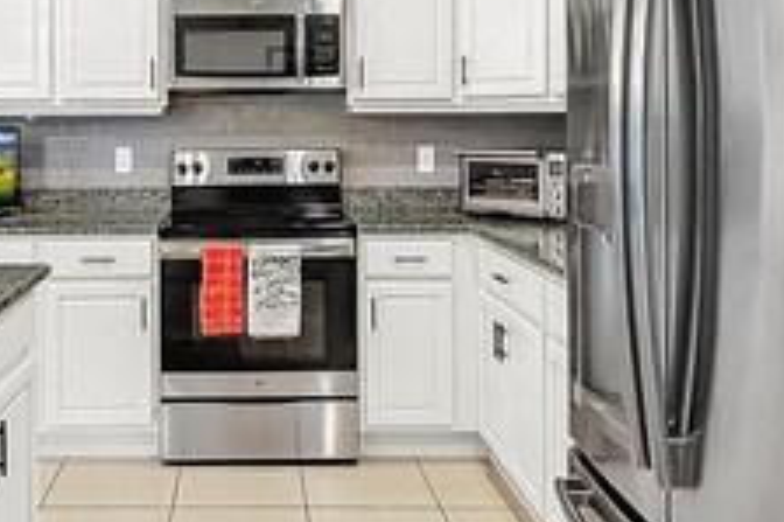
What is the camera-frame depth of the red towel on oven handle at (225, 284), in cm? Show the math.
Opposite edges: (224, 242), (222, 338)
True size across the view ≈ 36.3 cm
Apparent size = √((224 − 222)² + (338 − 242)²) = 96 px
Focal length ≈ 1060 px
Distance = focal length × true size ÷ apparent size = 1060 × 36.3 ÷ 96 = 400.8 cm
